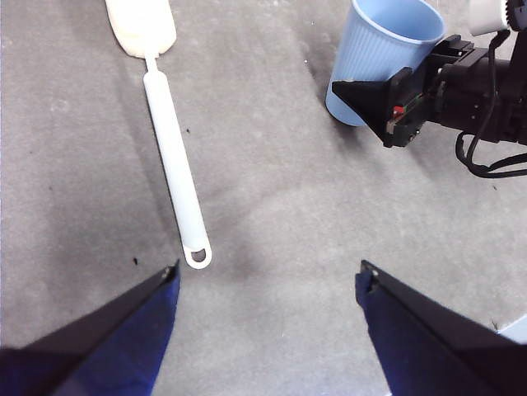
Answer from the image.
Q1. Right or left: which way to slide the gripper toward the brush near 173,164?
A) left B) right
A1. A

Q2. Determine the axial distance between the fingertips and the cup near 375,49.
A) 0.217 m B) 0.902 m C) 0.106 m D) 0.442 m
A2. A

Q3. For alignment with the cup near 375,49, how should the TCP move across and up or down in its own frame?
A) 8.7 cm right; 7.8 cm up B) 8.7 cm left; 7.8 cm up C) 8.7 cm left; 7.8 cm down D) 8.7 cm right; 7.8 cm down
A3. A

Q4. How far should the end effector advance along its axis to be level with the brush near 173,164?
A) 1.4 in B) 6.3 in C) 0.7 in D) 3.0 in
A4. B

